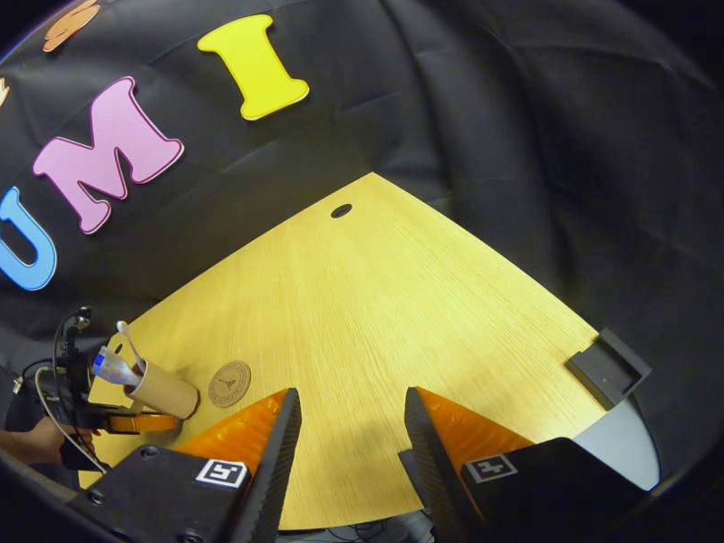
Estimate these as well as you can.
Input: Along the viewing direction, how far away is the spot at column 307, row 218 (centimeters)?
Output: 67.9 centimeters
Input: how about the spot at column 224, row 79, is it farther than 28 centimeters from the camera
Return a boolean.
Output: true
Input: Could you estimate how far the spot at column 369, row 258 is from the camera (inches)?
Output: 18.2 inches
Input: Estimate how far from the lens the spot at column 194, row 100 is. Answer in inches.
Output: 17.1 inches
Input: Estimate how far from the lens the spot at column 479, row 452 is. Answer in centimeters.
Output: 7.8 centimeters
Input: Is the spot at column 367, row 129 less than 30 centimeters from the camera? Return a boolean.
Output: false
